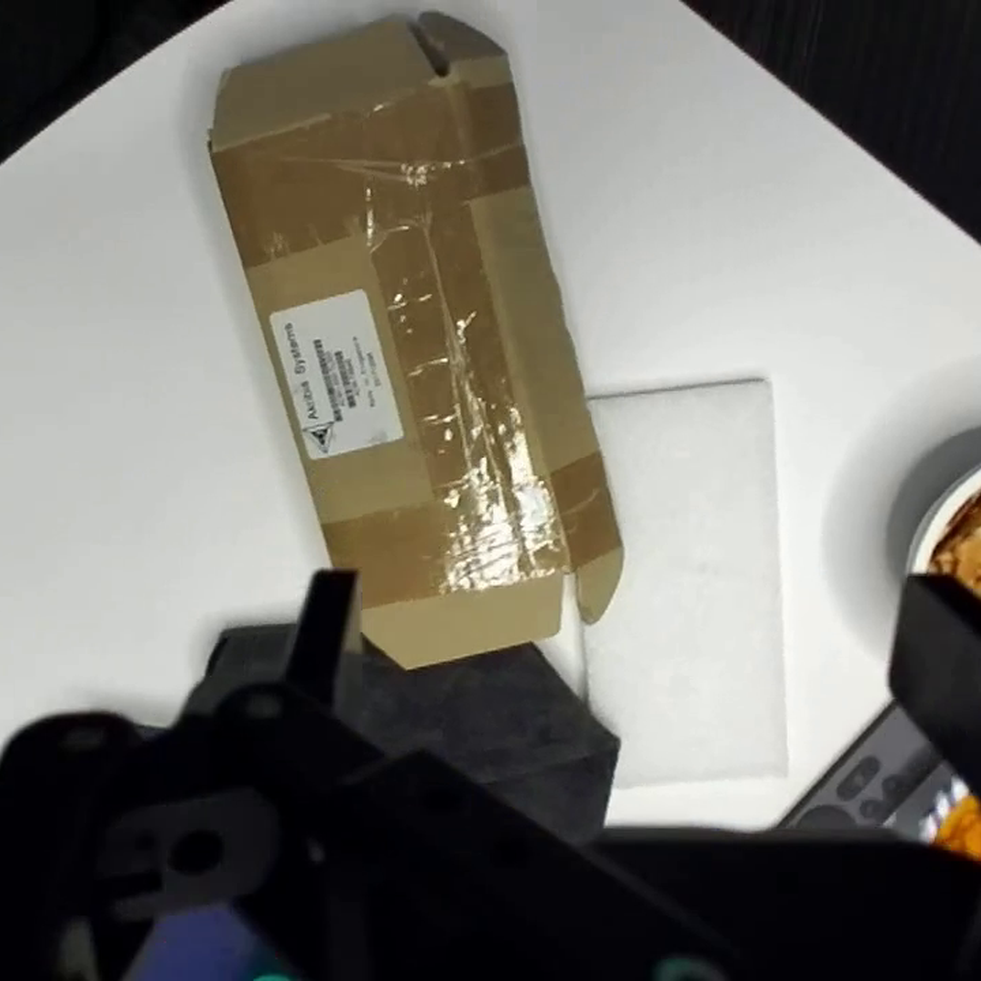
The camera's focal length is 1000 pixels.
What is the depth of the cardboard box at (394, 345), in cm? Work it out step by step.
Actual size ~ 14.5 cm
Edges: (277, 373), (560, 306)
Size in the image = sqrt((560 - 277)**2 + (373 - 306)**2) = 291 px
Distance = focal length * actual size / size in the image = 1000 * 14.5 / 291 = 49.8 cm
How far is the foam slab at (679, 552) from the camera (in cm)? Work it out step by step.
Actual size ~ 23.0 cm
Edges: (673, 390), (688, 781)
Size in the image = sqrt((688 - 673)**2 + (781 - 390)**2) = 391 px
Distance = focal length * actual size / size in the image = 1000 * 23.0 / 391 = 58.8 cm
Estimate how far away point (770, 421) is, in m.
0.555
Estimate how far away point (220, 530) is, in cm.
56.6
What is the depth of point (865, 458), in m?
0.564
